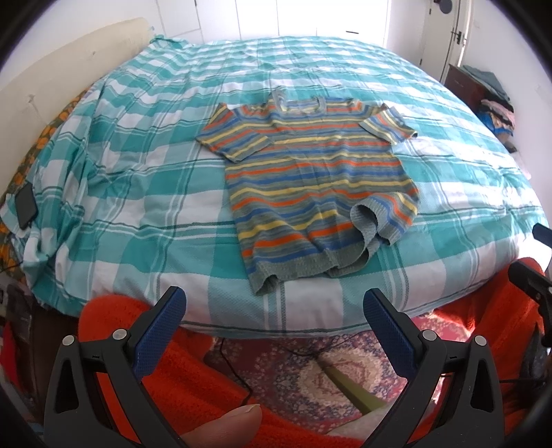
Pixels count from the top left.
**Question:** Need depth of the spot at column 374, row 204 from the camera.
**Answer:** It's about 11.0 inches away.

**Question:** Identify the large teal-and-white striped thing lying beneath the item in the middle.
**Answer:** It is a striped cloth covering the surface.

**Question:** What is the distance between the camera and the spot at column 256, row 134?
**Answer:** 17.8 inches or so.

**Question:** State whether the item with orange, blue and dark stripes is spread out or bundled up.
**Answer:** spread out flat

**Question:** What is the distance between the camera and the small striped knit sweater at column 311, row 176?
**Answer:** It's roughly 14.4 inches from the lens.

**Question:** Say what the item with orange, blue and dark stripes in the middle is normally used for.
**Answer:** wearing to keep warm

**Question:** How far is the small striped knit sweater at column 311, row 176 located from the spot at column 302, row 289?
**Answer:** Estimated: 8.0 inches.

